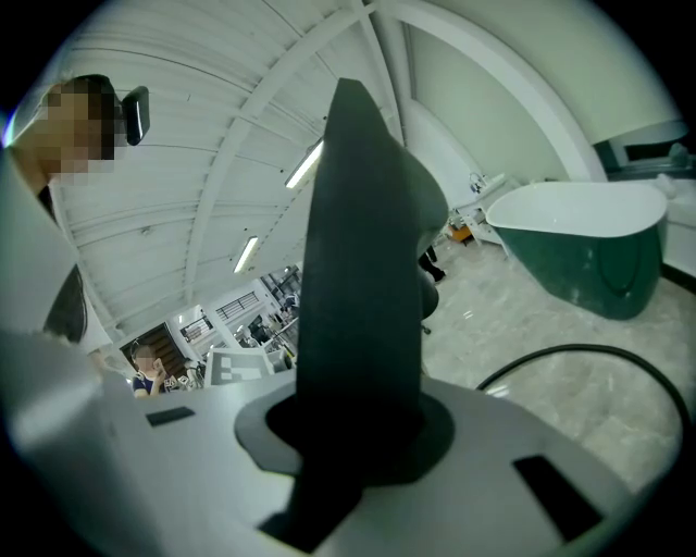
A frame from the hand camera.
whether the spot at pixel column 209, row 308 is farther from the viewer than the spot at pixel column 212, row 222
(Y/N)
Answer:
Y
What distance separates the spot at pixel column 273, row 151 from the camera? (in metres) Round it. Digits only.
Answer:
1.8
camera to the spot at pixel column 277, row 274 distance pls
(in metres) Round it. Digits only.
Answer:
5.1
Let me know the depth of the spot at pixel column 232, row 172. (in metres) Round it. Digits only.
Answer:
1.6
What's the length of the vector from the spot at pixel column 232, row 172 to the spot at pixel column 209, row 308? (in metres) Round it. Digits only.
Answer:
3.3
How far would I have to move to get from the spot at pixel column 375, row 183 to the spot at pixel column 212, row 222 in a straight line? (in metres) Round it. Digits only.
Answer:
3.1
